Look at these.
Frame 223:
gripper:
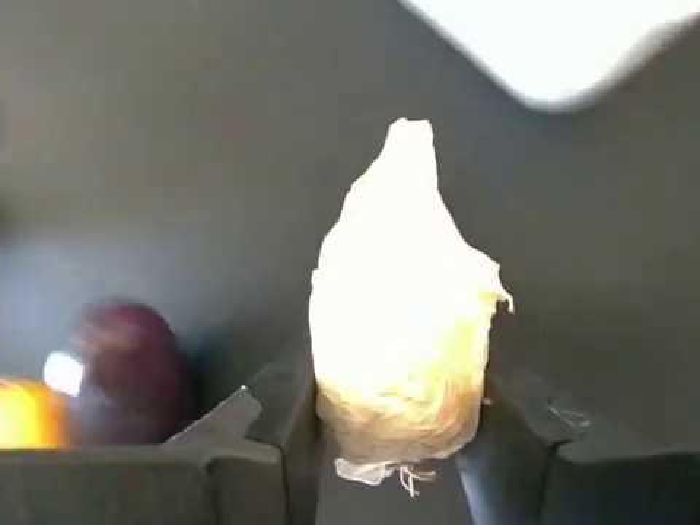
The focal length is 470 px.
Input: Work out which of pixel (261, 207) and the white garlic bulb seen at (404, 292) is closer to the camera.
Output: white garlic bulb seen at (404, 292)
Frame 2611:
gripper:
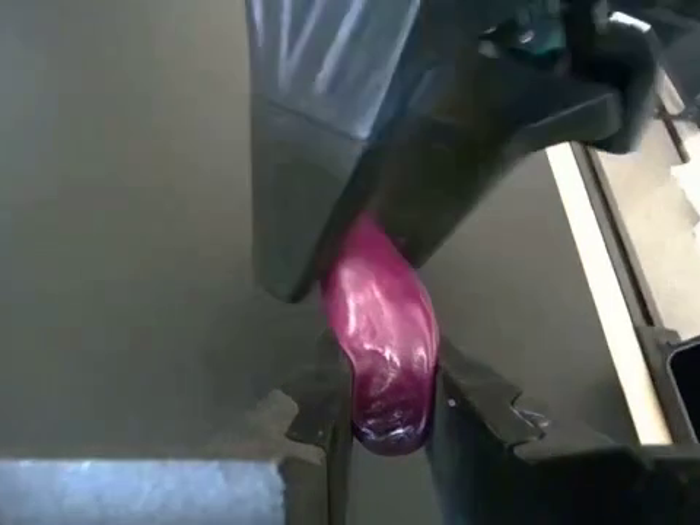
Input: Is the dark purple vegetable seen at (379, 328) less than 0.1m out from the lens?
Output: Yes
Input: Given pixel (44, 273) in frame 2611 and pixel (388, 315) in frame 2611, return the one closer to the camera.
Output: pixel (388, 315) in frame 2611
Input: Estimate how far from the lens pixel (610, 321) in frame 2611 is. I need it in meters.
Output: 0.211
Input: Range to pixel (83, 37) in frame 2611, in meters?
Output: 0.191
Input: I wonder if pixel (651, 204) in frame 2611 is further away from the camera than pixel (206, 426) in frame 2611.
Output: Yes
